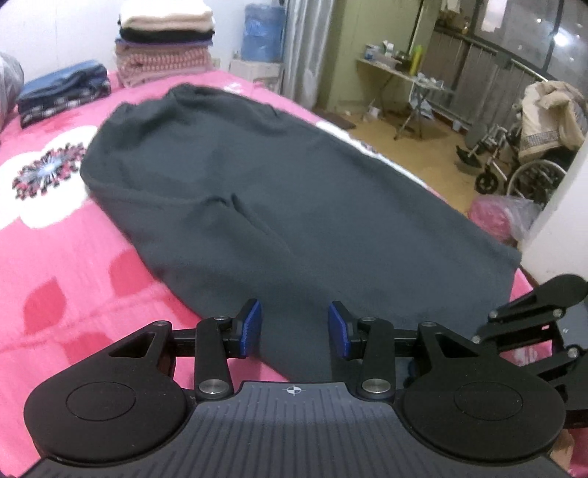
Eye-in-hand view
Point (x=250, y=34) is less than 200 centimetres from camera, true? (yes/no) -> Yes.
Point (x=364, y=27) is less than 300 centimetres from camera, true? (yes/no) -> Yes.
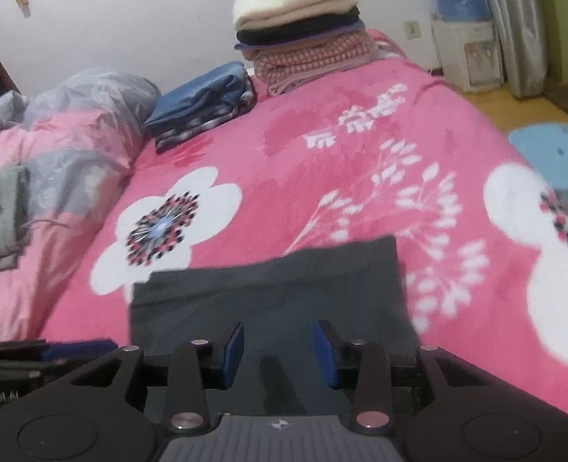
Point (x=438, y=190) is less than 20 centimetres from camera, true? (yes/no) -> No.
Point (x=441, y=111) is less than 14 centimetres from camera, true? (yes/no) -> No.
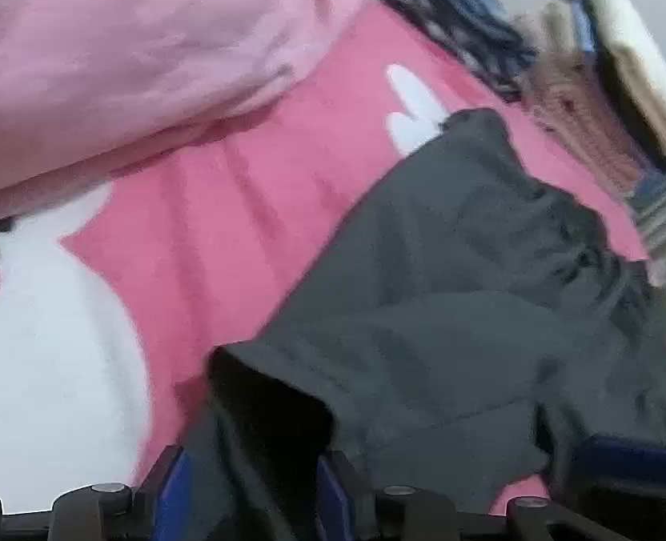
Point (x=446, y=358) is less than 10 centimetres from camera, true? (yes/no) -> No.
Point (x=22, y=413) is less than 40 centimetres from camera, true? (yes/no) -> Yes.
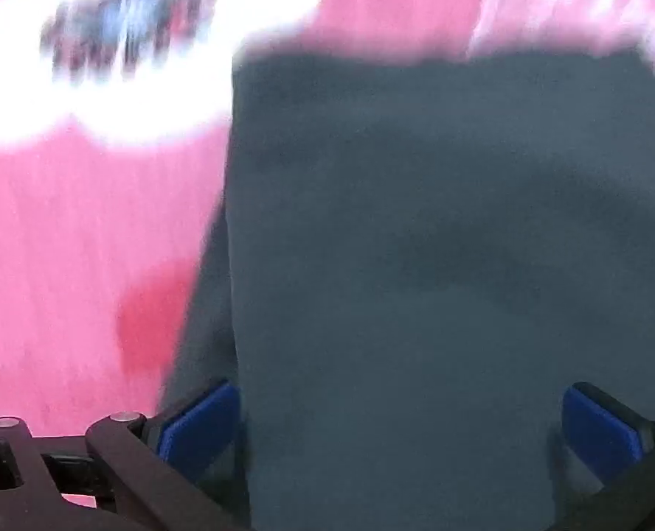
Point (x=248, y=79) is less than 31 centimetres from camera, true? (yes/no) -> Yes.
Point (x=279, y=329) is less than 13 centimetres from camera, true? (yes/no) -> No.
